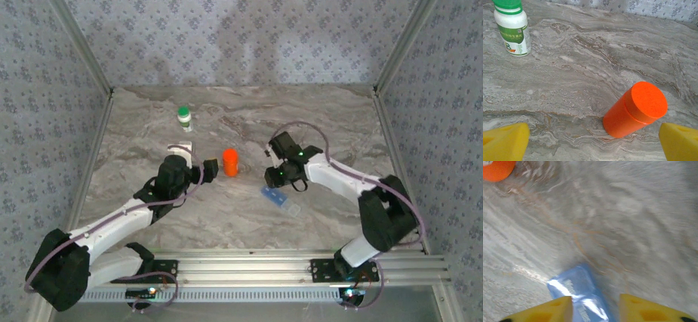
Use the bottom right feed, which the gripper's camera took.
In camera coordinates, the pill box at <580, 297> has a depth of 13.9 centimeters.
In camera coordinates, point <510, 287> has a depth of 17.0 centimeters.
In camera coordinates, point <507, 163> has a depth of 14.6 centimeters.
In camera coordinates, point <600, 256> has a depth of 15.2 centimeters.
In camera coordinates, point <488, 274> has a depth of 17.3 centimeters.
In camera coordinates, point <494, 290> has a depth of 17.4 centimeters.
